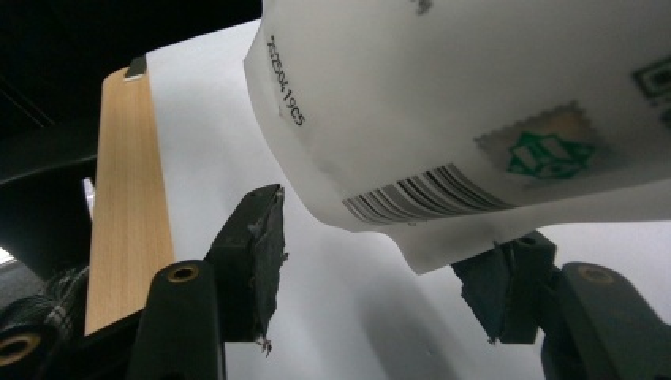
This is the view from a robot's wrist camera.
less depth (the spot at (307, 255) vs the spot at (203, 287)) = the spot at (203, 287)
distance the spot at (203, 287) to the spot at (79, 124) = 0.36 m
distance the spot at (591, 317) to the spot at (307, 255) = 0.11 m
